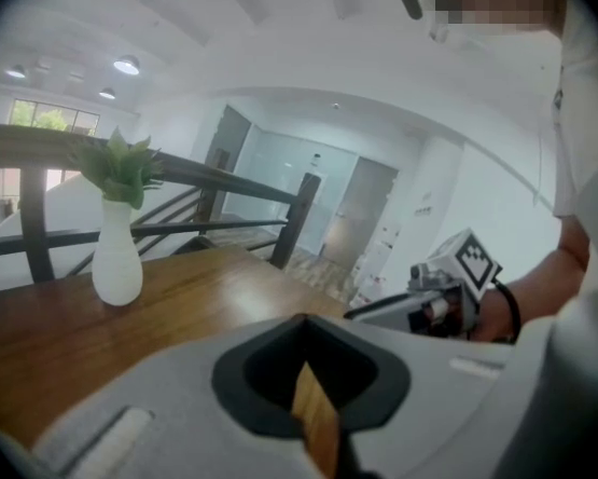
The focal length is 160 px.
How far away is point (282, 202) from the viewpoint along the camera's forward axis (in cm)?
121.7

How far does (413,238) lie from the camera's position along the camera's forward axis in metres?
1.846

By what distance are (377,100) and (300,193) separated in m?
1.265

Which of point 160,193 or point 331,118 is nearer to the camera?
point 160,193

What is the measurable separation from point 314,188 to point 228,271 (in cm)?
141.8

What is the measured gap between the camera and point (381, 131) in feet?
9.773

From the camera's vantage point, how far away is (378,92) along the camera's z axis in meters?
1.200

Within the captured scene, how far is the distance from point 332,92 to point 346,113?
2.342m

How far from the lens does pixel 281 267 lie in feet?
6.107

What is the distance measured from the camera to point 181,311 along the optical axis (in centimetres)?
29.2

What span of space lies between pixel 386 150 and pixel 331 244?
2494 millimetres

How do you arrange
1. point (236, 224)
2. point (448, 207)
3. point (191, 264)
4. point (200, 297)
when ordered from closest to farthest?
point (200, 297) → point (191, 264) → point (236, 224) → point (448, 207)

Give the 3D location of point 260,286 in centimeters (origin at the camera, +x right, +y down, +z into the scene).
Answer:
(-12.5, 15.3, 51.0)

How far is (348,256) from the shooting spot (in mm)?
3720

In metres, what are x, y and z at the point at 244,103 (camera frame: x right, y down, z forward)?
(-1.260, -3.117, 2.931)

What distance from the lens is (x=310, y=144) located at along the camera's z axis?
358.9 cm

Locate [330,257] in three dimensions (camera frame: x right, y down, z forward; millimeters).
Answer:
(753, 430, 3861)

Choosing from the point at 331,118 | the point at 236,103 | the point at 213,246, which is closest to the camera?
the point at 213,246

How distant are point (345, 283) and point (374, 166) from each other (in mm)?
2600

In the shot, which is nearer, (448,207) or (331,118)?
(448,207)

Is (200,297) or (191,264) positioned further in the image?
(191,264)

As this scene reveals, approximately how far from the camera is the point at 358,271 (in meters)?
3.195

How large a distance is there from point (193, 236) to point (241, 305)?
2.280 metres
